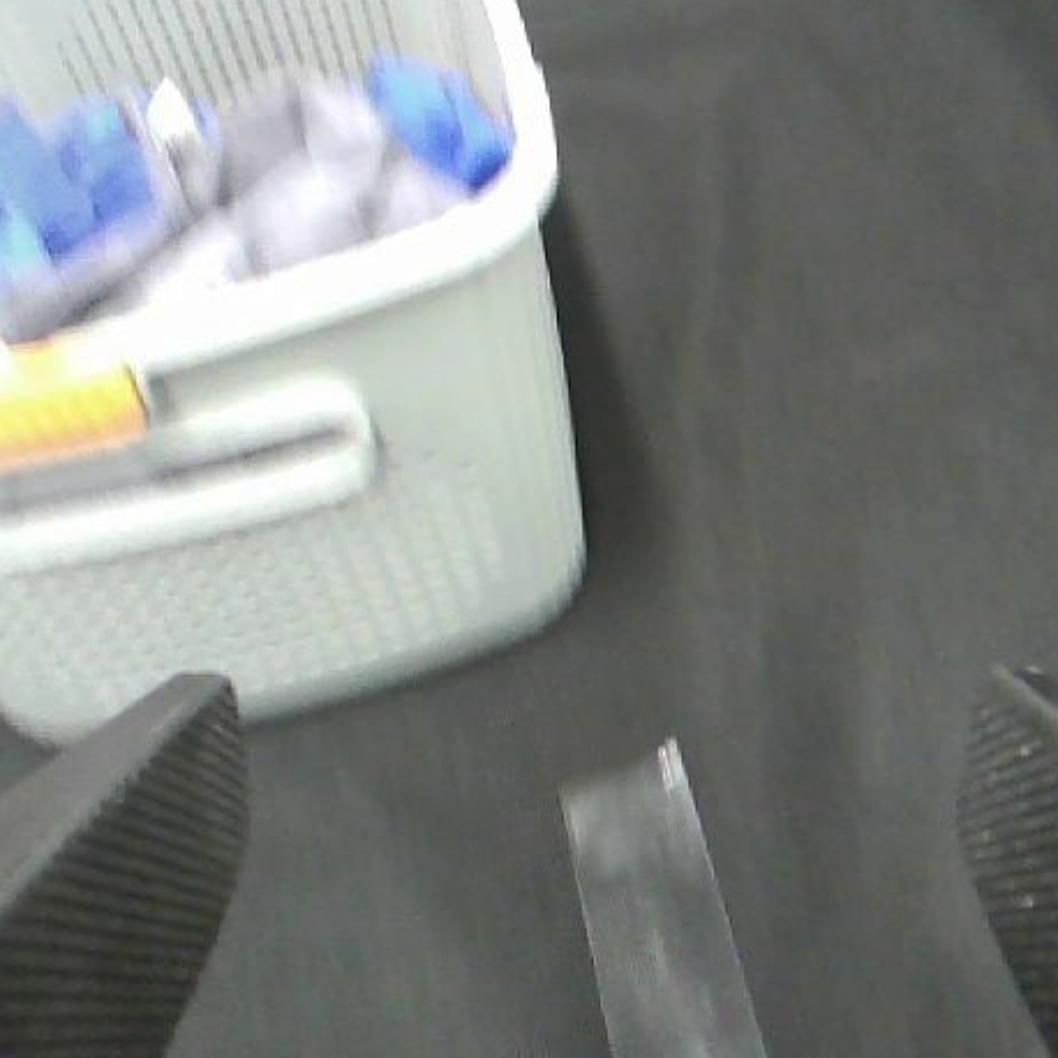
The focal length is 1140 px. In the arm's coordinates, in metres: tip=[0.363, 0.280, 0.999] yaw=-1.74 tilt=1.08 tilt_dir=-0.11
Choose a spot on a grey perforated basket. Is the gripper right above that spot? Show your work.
Grey perforated basket: at (333, 530)
Where the gripper would land: below the image
Gap right in the image: about -0.098 m
Gap up in the image: about 0.161 m
Image right, in the arm's axes = (cos(yaw), sin(yaw)) = (cos(-1.74), sin(-1.74)) = (-0.168, -0.986)
Image up, in the arm's axes = (-sin(yaw), cos(yaw)) = (0.986, -0.168)
Move = gap right * image right + gap up * image up = -0.098 * (-0.168, -0.986) + 0.161 * (0.986, -0.168) = (0.175, 0.070) m
Target = tip + move = (0.363, 0.280) + (0.175, 0.070) = (0.538, 0.350) m
Distance to move = sqrt(0.175^2 + 0.070^2) = 0.188 m
Lined up (within 0.02 m)? 0.188 >= 0.02, so no
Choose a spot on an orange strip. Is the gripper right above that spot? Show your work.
Orange strip: at (8, 400)
Where the gripper would land: below the image
Gap right in the image: about -0.152 m
Gap up in the image: about 0.137 m
Image right, in the arm's axes = (cos(yaw), sin(yaw)) = (cos(-1.74), sin(-1.74)) = (-0.168, -0.986)
Image up, in the arm's axes = (-sin(yaw), cos(yaw)) = (0.986, -0.168)
Move = gap right * image right + gap up * image up = -0.152 * (-0.168, -0.986) + 0.137 * (0.986, -0.168) = (0.161, 0.127) m
Target = tip + move = (0.363, 0.280) + (0.161, 0.127) = (0.524, 0.407) m
Distance to move = sqrt(0.161^2 + 0.127^2) = 0.205 m
Lined up (within 0.02 m)? 0.205 >= 0.02, so no
